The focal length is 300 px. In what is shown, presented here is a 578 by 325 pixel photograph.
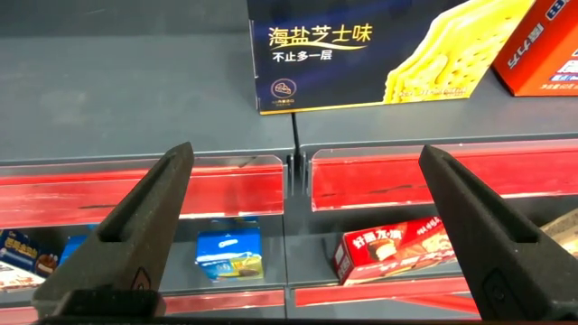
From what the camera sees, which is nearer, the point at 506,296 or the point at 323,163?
the point at 506,296

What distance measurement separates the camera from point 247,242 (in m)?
0.443

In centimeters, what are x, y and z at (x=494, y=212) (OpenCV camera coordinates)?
(6.3, 1.5, 8.8)

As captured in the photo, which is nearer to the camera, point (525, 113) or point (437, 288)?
point (525, 113)

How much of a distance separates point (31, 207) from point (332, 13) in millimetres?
229

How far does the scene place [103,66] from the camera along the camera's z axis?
0.245 m

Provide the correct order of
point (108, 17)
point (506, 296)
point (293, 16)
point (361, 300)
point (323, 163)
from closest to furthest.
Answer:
point (506, 296), point (293, 16), point (323, 163), point (108, 17), point (361, 300)

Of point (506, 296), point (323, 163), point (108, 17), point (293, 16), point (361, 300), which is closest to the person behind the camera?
point (506, 296)

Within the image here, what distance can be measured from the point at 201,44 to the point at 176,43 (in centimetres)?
2.3

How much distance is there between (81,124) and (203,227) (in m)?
0.357

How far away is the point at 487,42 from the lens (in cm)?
17.8

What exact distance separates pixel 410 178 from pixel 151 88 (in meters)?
0.205

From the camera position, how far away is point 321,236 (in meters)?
0.555

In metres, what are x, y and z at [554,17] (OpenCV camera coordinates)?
(0.168, -0.092, 0.182)

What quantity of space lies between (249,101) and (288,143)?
5.1 cm

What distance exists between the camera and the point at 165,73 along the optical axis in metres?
0.239

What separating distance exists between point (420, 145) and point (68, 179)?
0.232 meters

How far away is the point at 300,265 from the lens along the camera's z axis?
527 mm

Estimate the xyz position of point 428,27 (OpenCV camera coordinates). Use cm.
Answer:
(8.1, -7.8, 16.7)

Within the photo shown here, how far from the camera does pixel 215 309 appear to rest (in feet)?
1.678

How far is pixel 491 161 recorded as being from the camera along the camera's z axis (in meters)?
0.195

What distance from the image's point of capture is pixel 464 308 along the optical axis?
0.497m

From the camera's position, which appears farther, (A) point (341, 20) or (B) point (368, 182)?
(B) point (368, 182)
